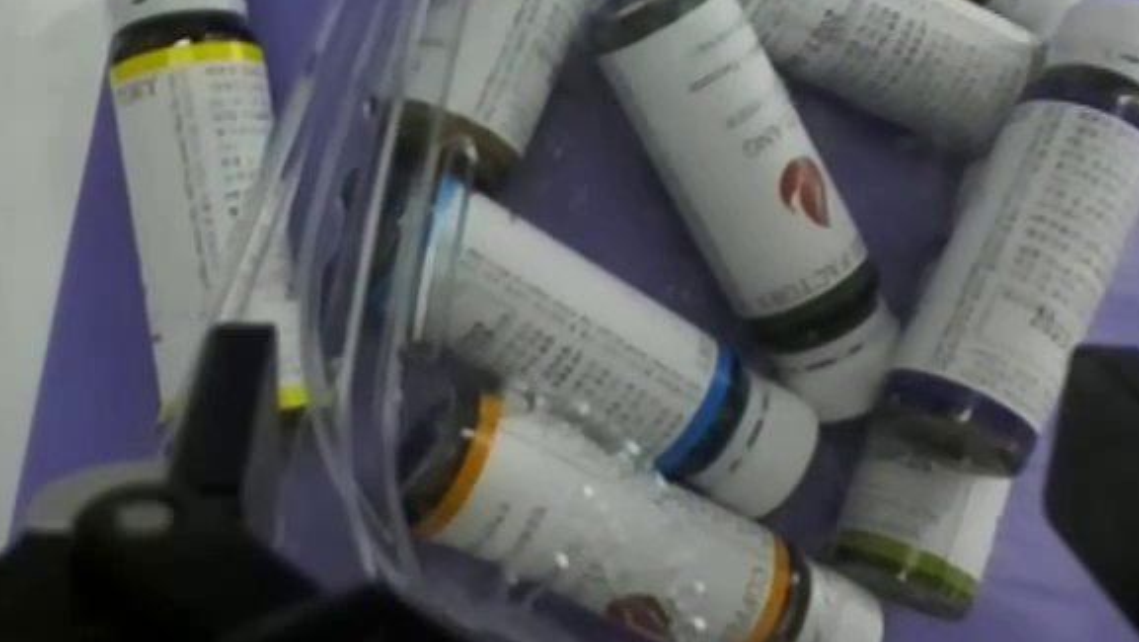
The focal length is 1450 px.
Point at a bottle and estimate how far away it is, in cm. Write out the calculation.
Position in the image: (188, 157)
Edge pixels: (124, 181), (265, 159)
Size in the image = sqrt((265 - 124)^2 + (181 - 159)^2) = 143 px
Real size ≈ 2.1 cm
Depth = focal length * real size / size in the image = 1450 * 2.1 / 143 = 21.3 cm
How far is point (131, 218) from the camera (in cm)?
23.4
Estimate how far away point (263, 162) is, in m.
0.218
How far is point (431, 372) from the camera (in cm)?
23.0
